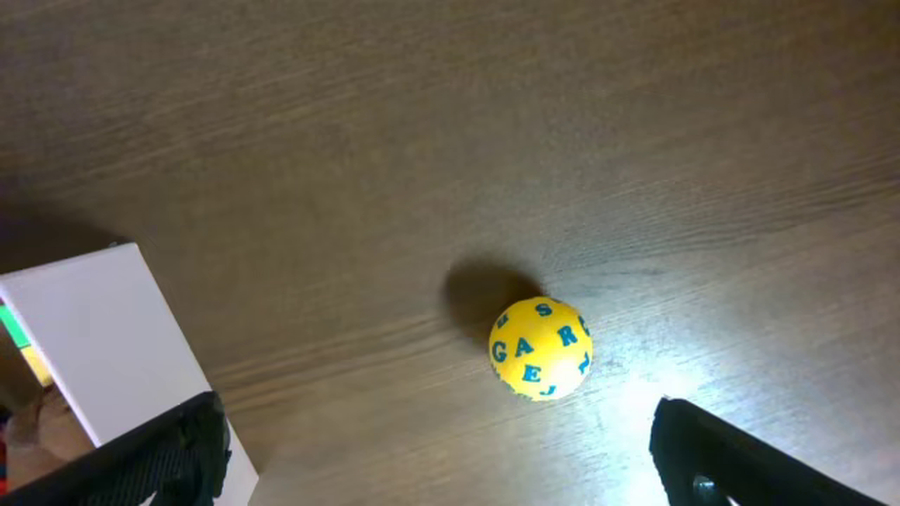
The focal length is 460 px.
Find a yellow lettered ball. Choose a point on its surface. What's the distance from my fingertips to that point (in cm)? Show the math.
Where the fingertips would meet: at (445, 418), depth ~ 9.5 cm
Yellow lettered ball: at (542, 343), depth ~ 26.6 cm
Forward = object depth - fingertip depth = 26.6 - 9.5 = 17.1 cm
Right of the fingertips ~ 5.6 cm
Down from the fingertips ~ 1.9 cm
Distance = sqrt(forward**2 + right**2 + down**2) = sqrt(17.1**2 + 5.6**2 + 1.9**2) = 18.1 cm
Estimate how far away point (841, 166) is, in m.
0.33
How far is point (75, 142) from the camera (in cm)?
27.8
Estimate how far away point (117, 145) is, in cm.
28.1
